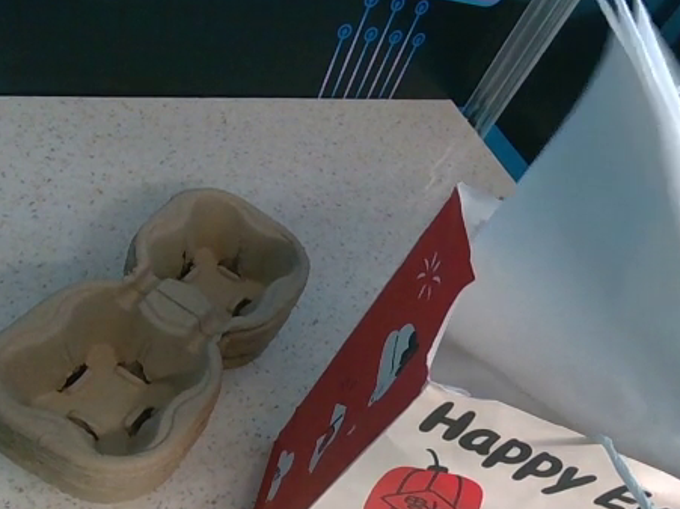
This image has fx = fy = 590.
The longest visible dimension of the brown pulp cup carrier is 22 cm.
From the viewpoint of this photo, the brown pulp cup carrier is 34 cm away.
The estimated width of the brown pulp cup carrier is 10 cm.
